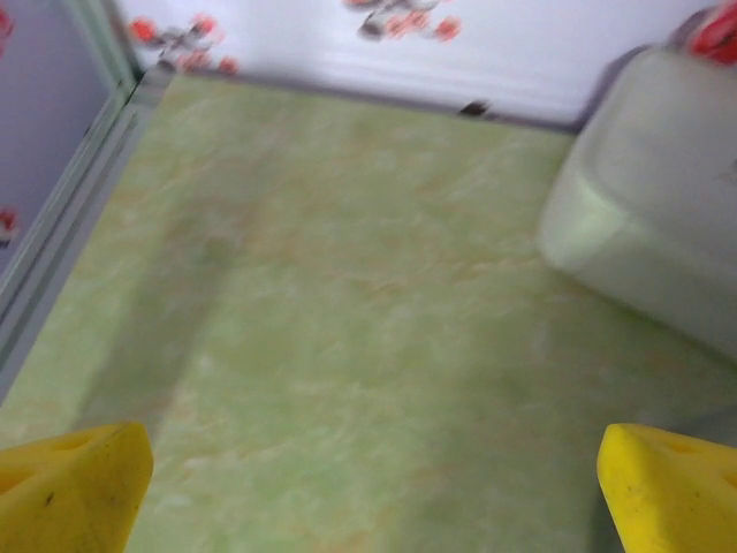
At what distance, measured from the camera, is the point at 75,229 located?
1.338 ft

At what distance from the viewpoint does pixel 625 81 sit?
0.403 meters

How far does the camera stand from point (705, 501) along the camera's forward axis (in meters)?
0.066

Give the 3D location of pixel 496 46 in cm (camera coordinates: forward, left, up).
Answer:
(45.1, -12.9, 23.0)

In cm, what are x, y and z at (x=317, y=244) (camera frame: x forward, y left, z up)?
(40.4, 4.6, 2.8)

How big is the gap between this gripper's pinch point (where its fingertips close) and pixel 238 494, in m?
0.257

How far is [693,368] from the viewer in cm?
37.6

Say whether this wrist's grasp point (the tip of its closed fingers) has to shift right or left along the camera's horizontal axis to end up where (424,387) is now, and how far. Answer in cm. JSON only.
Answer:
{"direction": "right", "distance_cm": 4.2}

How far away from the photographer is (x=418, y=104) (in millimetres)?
515

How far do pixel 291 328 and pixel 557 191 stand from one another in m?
0.257

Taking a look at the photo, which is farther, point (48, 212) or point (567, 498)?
point (48, 212)

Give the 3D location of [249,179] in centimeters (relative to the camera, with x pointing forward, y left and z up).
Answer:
(43.3, 11.4, 9.3)

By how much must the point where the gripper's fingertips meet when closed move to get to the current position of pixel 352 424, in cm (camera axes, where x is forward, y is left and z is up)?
(23.8, 1.3, -7.9)

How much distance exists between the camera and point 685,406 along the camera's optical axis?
1.179 feet

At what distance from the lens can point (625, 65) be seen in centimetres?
44.8

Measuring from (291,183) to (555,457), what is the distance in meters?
0.324

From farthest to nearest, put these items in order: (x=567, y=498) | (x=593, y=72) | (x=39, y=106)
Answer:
(x=593, y=72) > (x=39, y=106) > (x=567, y=498)

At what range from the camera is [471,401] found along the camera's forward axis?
0.348m

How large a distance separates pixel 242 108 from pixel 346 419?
0.338m

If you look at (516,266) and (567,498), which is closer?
(567,498)

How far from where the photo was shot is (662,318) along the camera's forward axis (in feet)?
1.245

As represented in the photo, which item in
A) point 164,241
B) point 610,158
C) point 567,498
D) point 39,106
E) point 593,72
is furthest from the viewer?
point 593,72

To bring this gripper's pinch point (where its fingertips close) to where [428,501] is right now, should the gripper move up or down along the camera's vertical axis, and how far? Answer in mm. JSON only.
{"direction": "down", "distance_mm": 126}

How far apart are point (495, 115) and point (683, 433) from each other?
14.30 inches

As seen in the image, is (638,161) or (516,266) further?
(516,266)

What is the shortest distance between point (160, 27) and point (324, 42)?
0.581 ft

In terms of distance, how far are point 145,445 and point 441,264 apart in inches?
13.13
